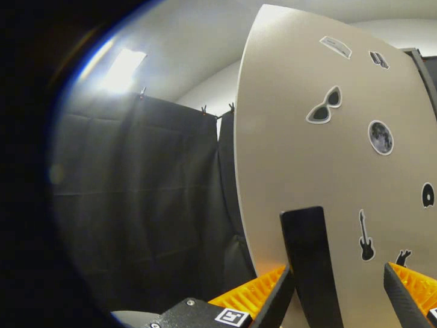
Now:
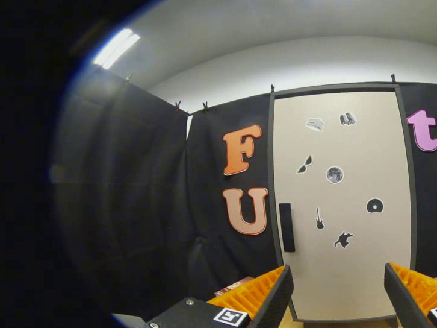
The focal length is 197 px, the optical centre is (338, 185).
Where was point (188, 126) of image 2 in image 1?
[218, 129]
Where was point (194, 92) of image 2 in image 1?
[219, 93]
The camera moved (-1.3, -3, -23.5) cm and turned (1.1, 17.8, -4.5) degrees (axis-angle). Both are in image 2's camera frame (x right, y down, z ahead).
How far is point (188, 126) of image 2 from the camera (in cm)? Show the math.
In image 1: (218, 129)
Lens distortion: too large to triangulate
Estimated depth ≈ 100.0 cm
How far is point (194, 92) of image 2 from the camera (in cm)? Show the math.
In image 1: (219, 93)
Lens distortion: too large to triangulate
Estimated depth ≈ 110.8 cm
